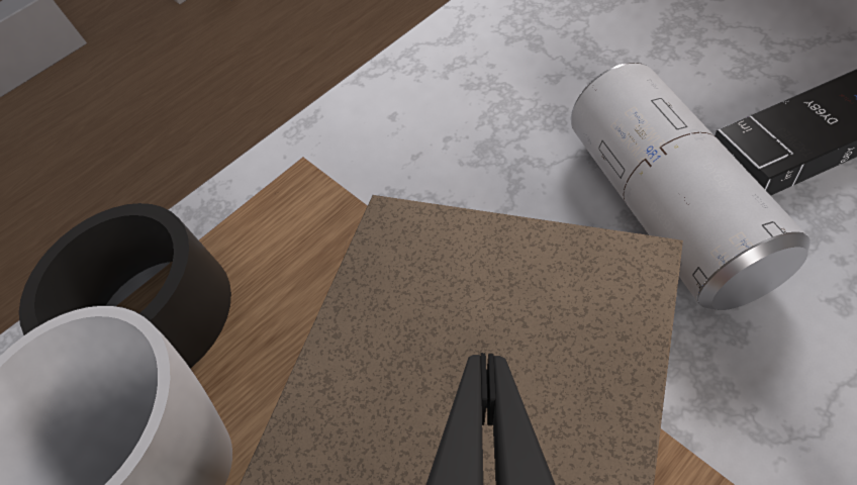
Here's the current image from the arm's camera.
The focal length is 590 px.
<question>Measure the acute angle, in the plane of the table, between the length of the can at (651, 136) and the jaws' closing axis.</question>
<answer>68 deg.</answer>
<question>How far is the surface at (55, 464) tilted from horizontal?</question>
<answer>79 deg.</answer>
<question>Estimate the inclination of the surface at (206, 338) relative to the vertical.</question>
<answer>0 deg.</answer>
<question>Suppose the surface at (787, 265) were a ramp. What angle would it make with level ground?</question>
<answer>90 deg.</answer>
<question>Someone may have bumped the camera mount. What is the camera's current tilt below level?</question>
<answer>54 deg.</answer>
